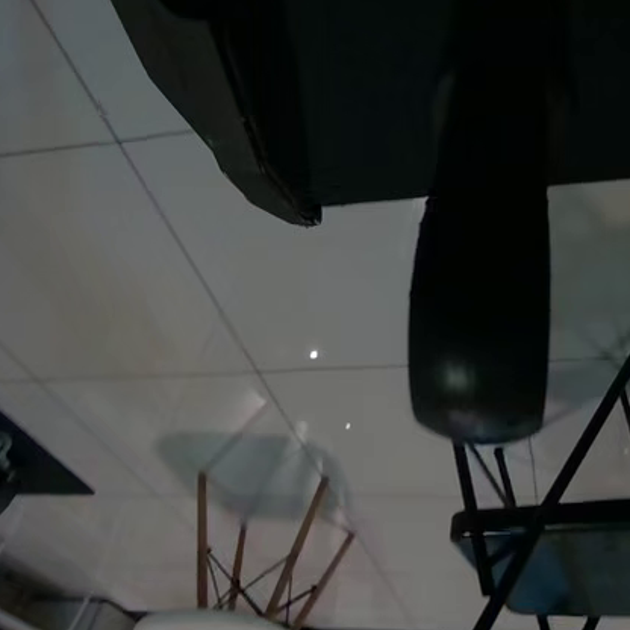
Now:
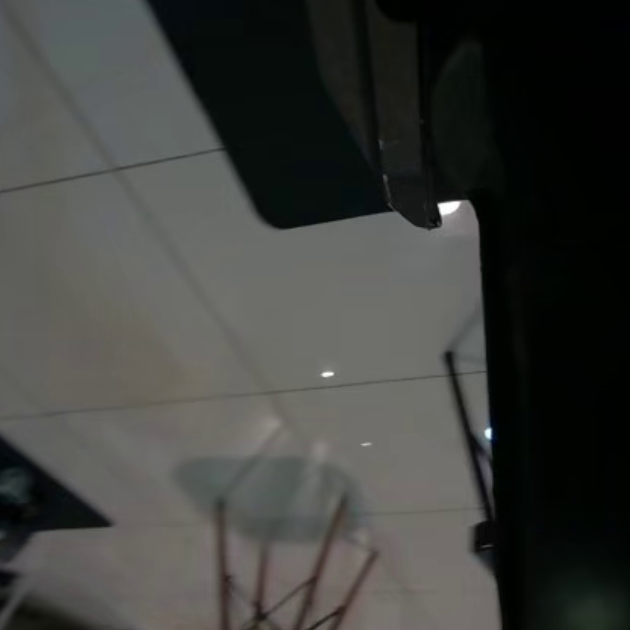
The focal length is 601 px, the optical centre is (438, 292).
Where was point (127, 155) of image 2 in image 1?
[129, 127]
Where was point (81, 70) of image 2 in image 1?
[86, 39]
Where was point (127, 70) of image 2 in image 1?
hidden
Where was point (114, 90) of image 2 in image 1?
[119, 61]
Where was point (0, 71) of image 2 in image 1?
[4, 35]
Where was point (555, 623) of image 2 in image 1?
on the gripper
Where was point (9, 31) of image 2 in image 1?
out of view
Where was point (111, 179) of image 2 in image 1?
[111, 150]
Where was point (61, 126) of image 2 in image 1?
[63, 94]
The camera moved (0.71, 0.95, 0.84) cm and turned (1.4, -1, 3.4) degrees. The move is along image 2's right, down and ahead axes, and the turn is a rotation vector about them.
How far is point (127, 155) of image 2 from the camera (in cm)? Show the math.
In image 1: (129, 127)
Lens distortion: small
Corrected for the turn = (129, 127) rotated by (-1.4, 1, -3.4) degrees = (135, 162)
Disparity in x = 135 − 127 = 8 px, too small to triangulate
Depth by eye ≈ 93.8 cm
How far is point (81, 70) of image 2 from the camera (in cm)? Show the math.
In image 1: (86, 39)
Lens distortion: small
Corrected for the turn = (86, 39) rotated by (-1.4, 1, -3.4) degrees = (90, 79)
Disparity in x = 90 − 81 = 9 px, too small to triangulate
Depth by eye ≈ 84.8 cm
